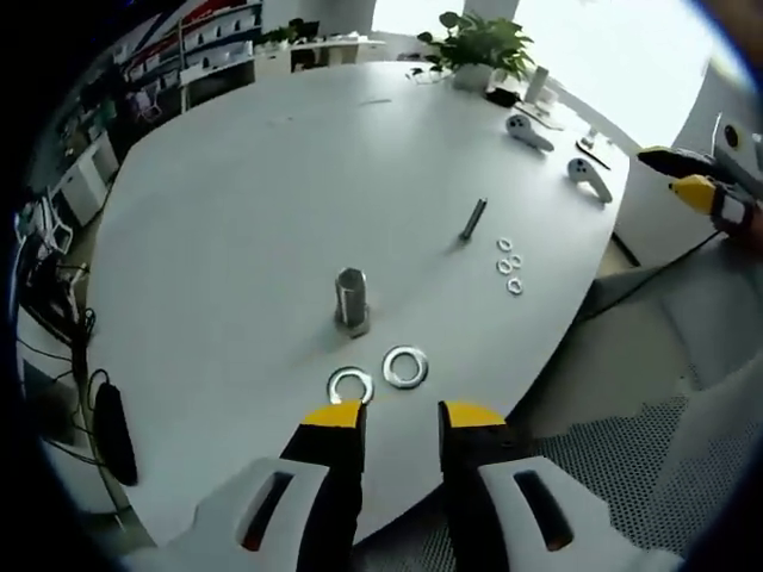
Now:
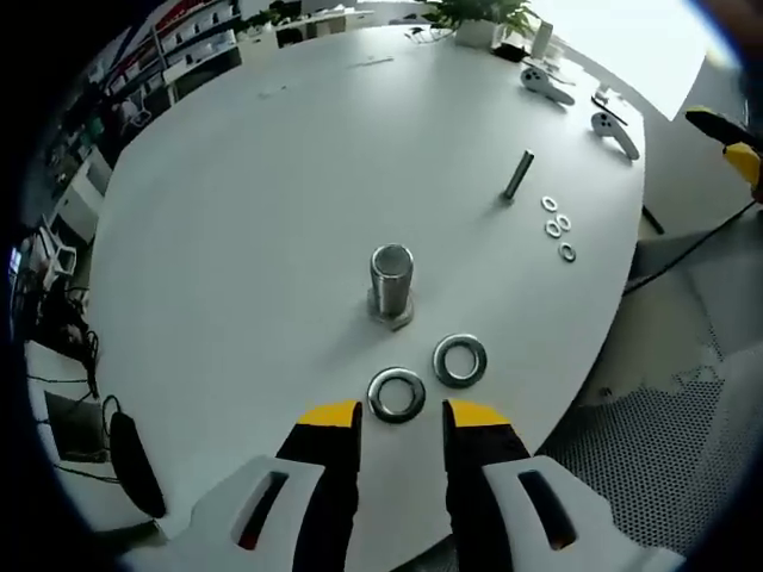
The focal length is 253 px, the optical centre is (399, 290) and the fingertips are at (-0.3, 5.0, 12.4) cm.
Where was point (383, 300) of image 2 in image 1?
[345, 312]
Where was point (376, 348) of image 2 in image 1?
[336, 352]
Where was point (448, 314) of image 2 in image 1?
[400, 329]
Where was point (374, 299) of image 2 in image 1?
[339, 311]
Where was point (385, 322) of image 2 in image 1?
[346, 330]
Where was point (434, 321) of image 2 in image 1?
[388, 333]
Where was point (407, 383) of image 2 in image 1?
[359, 381]
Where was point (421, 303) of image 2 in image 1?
[379, 317]
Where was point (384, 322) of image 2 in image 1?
[345, 330]
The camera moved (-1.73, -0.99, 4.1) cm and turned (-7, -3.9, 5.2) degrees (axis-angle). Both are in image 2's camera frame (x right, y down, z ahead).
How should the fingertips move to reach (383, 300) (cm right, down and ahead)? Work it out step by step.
Same point in image 1: (345, 312)
Lens distortion: too large to triangulate
Depth by eye ≈ 13.3 cm
Right of the camera = (x − centre x) × depth / focal length = (383 − 399) × 13.3 / 253 = -0.8 cm
Down from the camera = (y − centre y) × depth / focal length = (300 − 290) × 13.3 / 253 = 0.5 cm
Offset = (right, down, depth) − fingertips = (-0.8, 0.5, 13.3) − (-0.3, 5.0, 12.4) = (-0.5, -4.5, 0.9) cm
Between the fingers? no
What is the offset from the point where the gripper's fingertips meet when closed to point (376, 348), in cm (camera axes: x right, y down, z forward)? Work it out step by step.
Same point in image 1: (336, 352)
Lens distortion: too large to triangulate
Depth by eye ≈ 16.1 cm
Right of the camera = (x − centre x) × depth / focal length = (376 − 399) × 16.1 / 253 = -1.5 cm
Down from the camera = (y − centre y) × depth / focal length = (348 − 290) × 16.1 / 253 = 3.7 cm
Offset = (right, down, depth) − fingertips = (-1.5, 3.7, 16.1) − (-0.3, 5.0, 12.4) = (-1.2, -1.3, 3.7) cm
Between the fingers? no
